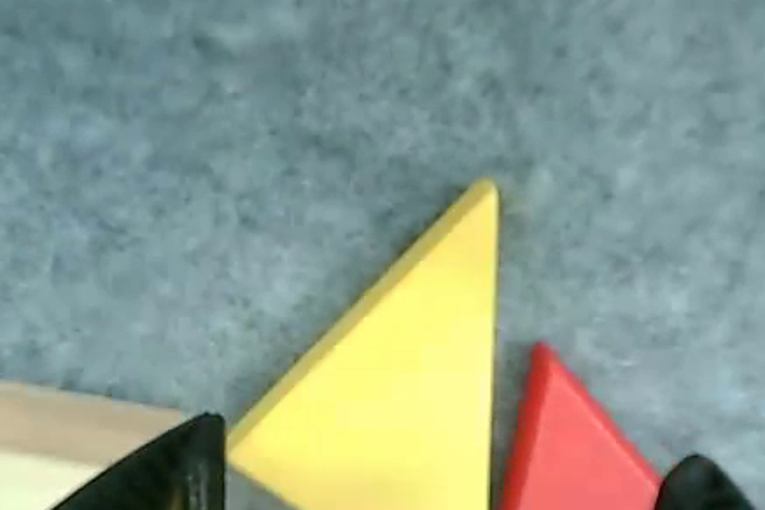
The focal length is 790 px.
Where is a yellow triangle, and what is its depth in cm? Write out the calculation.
Location: (370, 437)
Endpoints: (263, 398), (490, 405)
Apparent span = √((490 - 263)² + (405 - 398)²) = 227 px
Real span ≈ 4.1 cm
Depth = focal length × real span / apparent span = 790 × 4.1 / 227 = 14.3 cm
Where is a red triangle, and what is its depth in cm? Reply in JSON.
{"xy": [580, 489], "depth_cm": 15.0}
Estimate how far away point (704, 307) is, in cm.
14.1
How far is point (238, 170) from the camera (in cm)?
13.3
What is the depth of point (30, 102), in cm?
12.9
